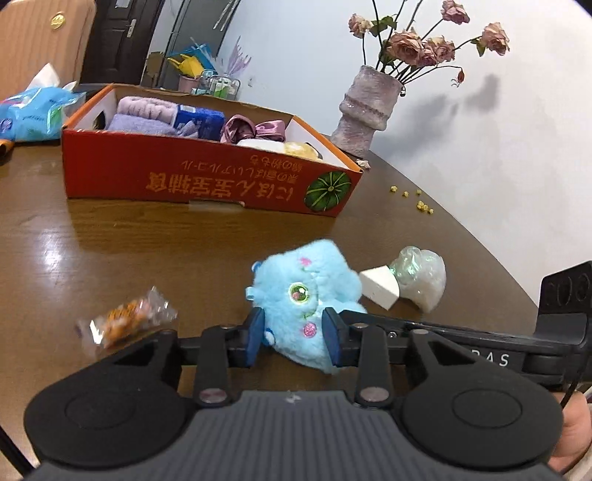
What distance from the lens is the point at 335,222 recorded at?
13.84 inches

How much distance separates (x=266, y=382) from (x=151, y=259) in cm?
12.3

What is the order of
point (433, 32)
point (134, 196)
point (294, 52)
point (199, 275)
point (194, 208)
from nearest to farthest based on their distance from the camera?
point (199, 275)
point (134, 196)
point (194, 208)
point (433, 32)
point (294, 52)

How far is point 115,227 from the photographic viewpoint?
0.20 m

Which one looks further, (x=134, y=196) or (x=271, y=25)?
(x=271, y=25)

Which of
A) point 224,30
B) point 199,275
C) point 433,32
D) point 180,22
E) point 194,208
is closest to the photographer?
point 199,275

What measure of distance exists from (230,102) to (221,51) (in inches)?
102.80

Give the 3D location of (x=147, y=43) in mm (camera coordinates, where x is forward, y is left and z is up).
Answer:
(2959, 2305, 3173)

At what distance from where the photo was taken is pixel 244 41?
180.5 cm

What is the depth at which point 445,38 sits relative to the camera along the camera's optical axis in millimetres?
585

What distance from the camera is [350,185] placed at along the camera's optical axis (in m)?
0.33

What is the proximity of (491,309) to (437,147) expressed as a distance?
21.05 inches

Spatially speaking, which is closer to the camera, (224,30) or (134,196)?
(134,196)

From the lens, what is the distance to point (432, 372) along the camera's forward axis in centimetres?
6.4

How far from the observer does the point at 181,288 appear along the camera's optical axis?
18.4cm

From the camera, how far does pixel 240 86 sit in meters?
1.81

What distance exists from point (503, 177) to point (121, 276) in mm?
776

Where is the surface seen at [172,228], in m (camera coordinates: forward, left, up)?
(0.226, 0.108, 0.016)

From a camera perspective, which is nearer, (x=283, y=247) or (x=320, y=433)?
(x=320, y=433)

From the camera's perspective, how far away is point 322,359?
15.5cm

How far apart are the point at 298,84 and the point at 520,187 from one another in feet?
3.77

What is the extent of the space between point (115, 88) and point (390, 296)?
0.46 metres

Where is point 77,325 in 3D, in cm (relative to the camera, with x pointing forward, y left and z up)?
(12.5, 13.2, -4.8)
